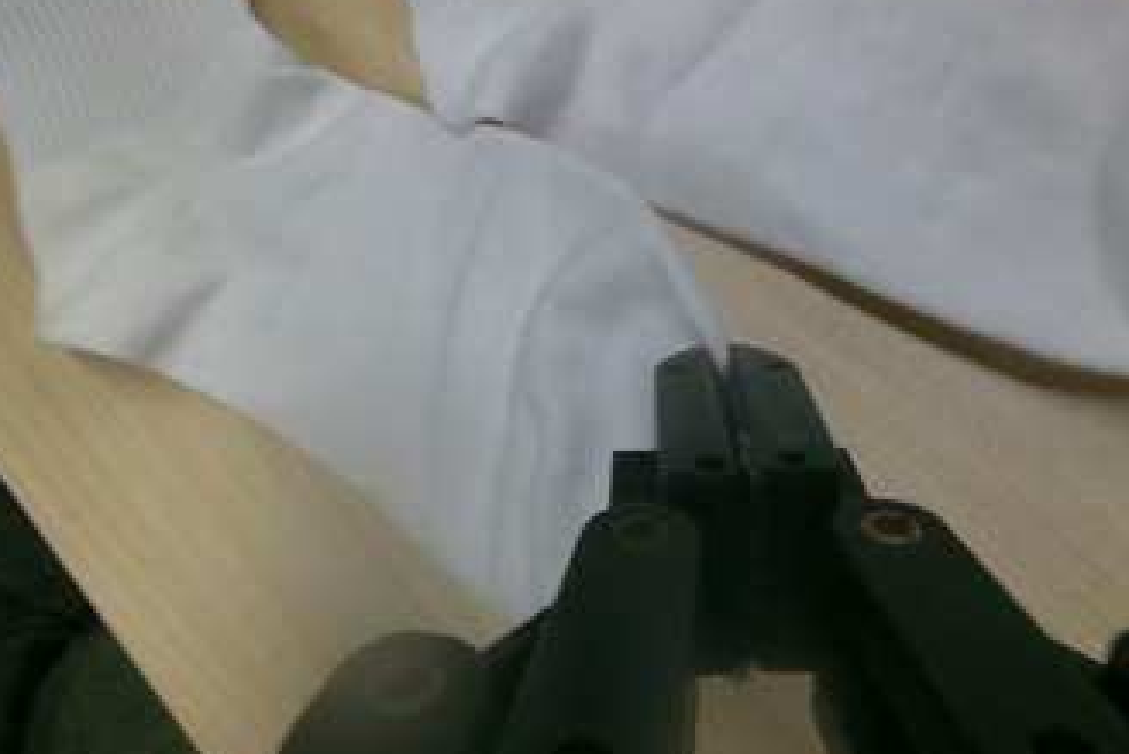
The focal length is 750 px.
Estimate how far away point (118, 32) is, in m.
0.181
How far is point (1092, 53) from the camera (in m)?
0.155
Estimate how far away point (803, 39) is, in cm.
16.6
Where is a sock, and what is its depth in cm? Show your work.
Pixel: (404, 284)
Edge pixels: (182, 383), (359, 88)
Size in pixels = sqrt((359 - 182)**2 + (383 - 88)**2) = 344 px
True size ~ 8.1 cm
Depth = focal length * true size / size in pixels = 750 * 8.1 / 344 = 17.7 cm
